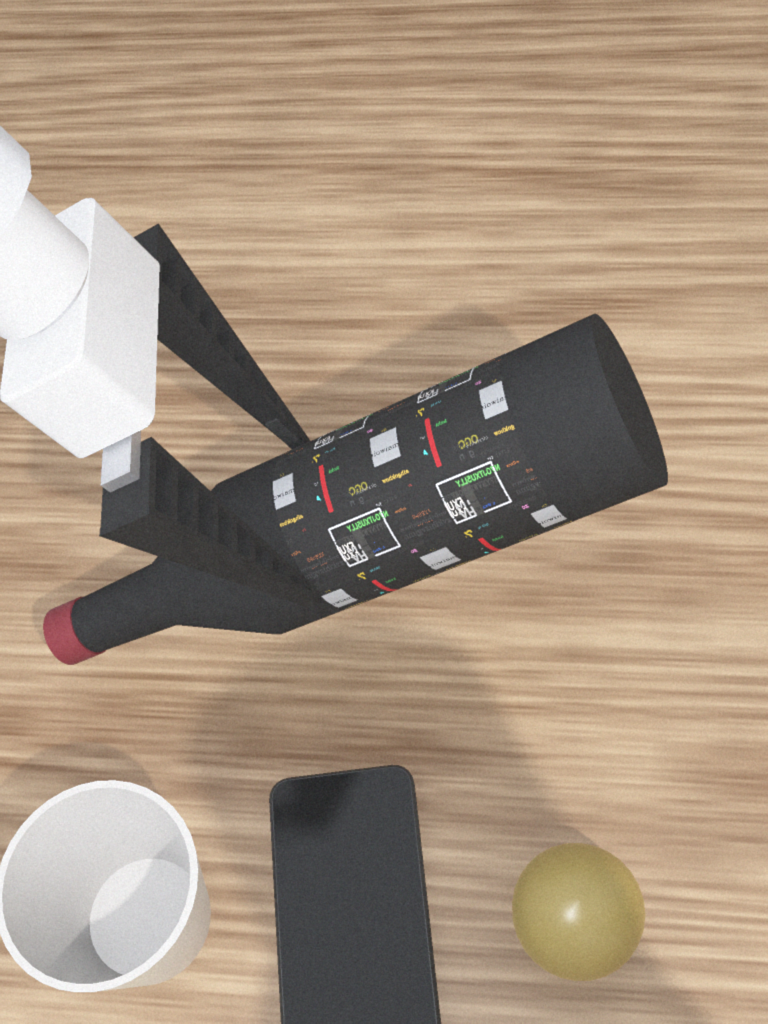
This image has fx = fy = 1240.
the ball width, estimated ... 2.2 in
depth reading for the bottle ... 19.8 in
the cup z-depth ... 22.9 in
